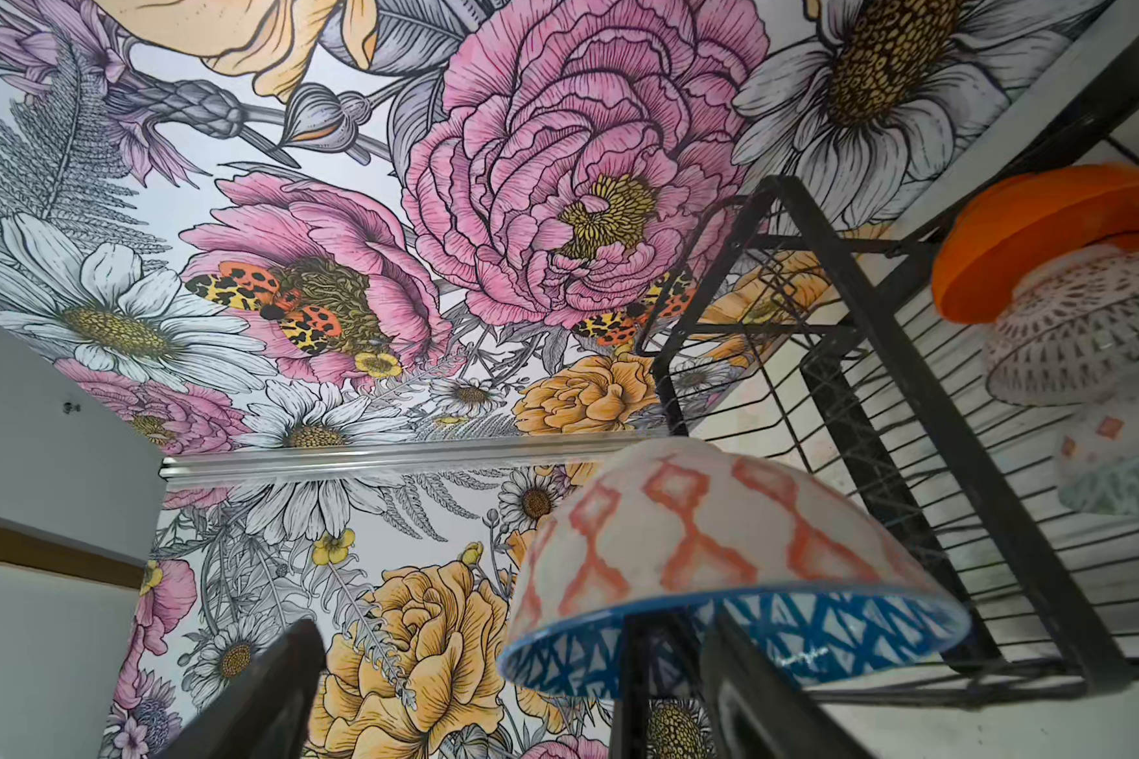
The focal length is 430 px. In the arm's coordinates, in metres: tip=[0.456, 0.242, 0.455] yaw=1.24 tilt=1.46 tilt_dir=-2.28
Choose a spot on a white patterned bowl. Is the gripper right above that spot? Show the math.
White patterned bowl: at (696, 530)
Going straight down, the gripper lands at: (528, 640)
Gap right in the picture ~ 0.010 m
Gap up in the picture ~ 0.026 m
Picture right, in the arm's axes = (cos(yaw), sin(yaw)) = (cos(1.24), sin(1.24)) = (0.325, 0.946)
Picture up, in the arm's axes = (-sin(yaw), cos(yaw)) = (-0.946, 0.325)
Move = gap right * picture right + gap up * picture up = 0.010 * (0.325, 0.946) + 0.026 * (-0.946, 0.325) = (-0.021, 0.018) m
Goal = tip + move = (0.456, 0.242) + (-0.021, 0.018) = (0.435, 0.260) m
Length of the move = sqrt((-0.021)**2 + 0.018**2) = 0.028 m
Lined up (within 0.02 m)? 0.028 >= 0.02, so no
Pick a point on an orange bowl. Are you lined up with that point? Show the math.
Orange bowl: at (1020, 242)
Going straight down, the gripper lands at: (528, 640)
Gap right in the picture ~ -0.139 m (measured in the arm's xy plane; from this camera angle, the point appears right of the landing spot)
Gap up in the picture ~ 0.120 m
Picture right, in the arm's axes = (cos(yaw), sin(yaw)) = (cos(1.24), sin(1.24)) = (0.325, 0.946)
Picture up, in the arm's axes = (-sin(yaw), cos(yaw)) = (-0.946, 0.325)
Move = gap right * picture right + gap up * picture up = -0.139 * (0.325, 0.946) + 0.120 * (-0.946, 0.325) = (-0.159, -0.092) m
Goal = tip + move = (0.456, 0.242) + (-0.159, -0.092) = (0.297, 0.150) m
Length of the move = sqrt((-0.159)**2 + (-0.092)**2) = 0.184 m
Lined up (within 0.02 m)? 0.184 >= 0.02, so no
